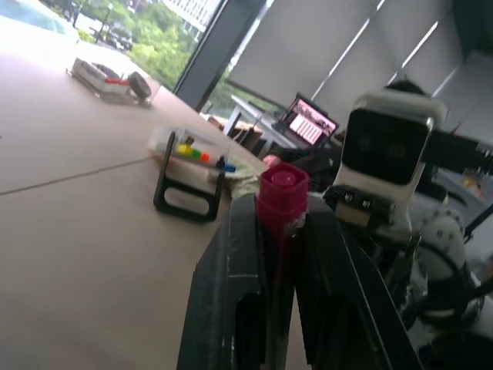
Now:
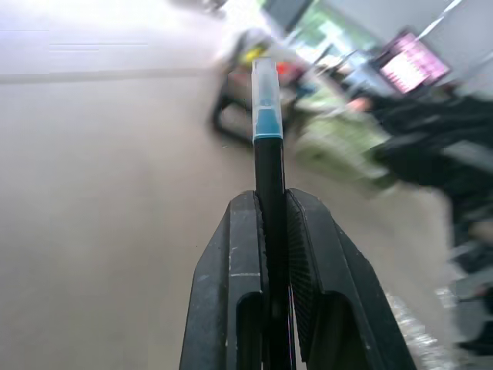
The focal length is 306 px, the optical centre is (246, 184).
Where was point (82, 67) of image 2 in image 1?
[44, 174]
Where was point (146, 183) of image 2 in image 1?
[118, 262]
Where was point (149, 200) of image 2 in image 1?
[123, 276]
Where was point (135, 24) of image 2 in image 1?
[78, 128]
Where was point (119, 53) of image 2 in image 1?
[71, 156]
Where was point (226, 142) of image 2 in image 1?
[173, 217]
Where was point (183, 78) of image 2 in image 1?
[127, 168]
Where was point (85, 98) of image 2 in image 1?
[53, 200]
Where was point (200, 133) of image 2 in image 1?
[151, 213]
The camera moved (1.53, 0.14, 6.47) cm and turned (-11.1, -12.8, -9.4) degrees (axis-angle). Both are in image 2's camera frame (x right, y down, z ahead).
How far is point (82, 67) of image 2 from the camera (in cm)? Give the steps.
Same point in image 1: (44, 174)
Lens distortion: small
Corrected for the turn = (44, 174) rotated by (11.1, 12.8, 9.4) degrees = (134, 93)
Parallax in x = 134 - 82 = 52 px
Pixels from centre = 134 - 246 = -112 px
Depth = (focal length × move right - pixels from centre × move ahead) / parallax = (306 × 1.53 - (-112) × 6.47) / 52 = (468.18 - (-724.64)) / 52 = 1192.82 / 52 = 22.9 cm
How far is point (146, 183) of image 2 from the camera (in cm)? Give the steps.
Same point in image 1: (118, 262)
Lens distortion: small
Corrected for the turn = (118, 262) rotated by (11.1, 12.8, 9.4) degrees = (189, 184)
Parallax in x = 189 - 146 = 43 px
Pixels from centre = 189 - 246 = -57 px
Depth = (focal length × move right - pixels from centre × move ahead) / parallax = (306 × 1.53 - (-57) × 6.47) / 43 = (468.18 - (-368.79)) / 43 = 836.97 / 43 = 19.5 cm
